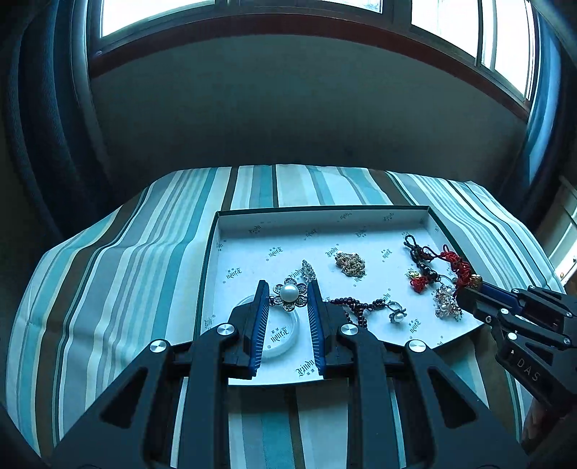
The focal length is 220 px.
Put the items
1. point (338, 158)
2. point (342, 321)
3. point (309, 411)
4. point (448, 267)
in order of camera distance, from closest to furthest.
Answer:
point (342, 321) → point (309, 411) → point (448, 267) → point (338, 158)

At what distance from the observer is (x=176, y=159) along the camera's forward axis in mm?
664

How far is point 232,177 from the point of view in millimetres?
445

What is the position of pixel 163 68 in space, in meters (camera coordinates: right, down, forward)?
(-0.369, -0.490, 0.440)

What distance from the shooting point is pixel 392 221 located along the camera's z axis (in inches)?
12.70

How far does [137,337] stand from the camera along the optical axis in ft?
0.598

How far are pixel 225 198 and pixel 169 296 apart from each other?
217 millimetres

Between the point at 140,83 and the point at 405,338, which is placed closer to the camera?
the point at 405,338

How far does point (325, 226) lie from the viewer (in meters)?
0.313

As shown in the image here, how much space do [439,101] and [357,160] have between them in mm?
419

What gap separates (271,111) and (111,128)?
0.569m

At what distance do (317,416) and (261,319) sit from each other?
0.140 metres

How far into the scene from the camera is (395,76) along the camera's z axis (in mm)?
519

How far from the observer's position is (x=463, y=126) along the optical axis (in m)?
0.627

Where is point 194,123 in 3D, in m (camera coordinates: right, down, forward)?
(-0.295, -0.346, 0.590)

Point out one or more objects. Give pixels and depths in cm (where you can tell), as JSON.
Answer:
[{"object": "red charm", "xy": [458, 265], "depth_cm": 14.1}, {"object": "pearl flower brooch", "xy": [289, 293], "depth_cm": 12.5}, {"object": "white bangle", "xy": [285, 343]}, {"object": "green jewelry box", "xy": [213, 249], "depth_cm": 25.5}, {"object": "gold chain", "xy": [350, 263]}]

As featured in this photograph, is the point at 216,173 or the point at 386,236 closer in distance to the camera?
the point at 386,236

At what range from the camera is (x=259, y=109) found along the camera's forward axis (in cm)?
58.9
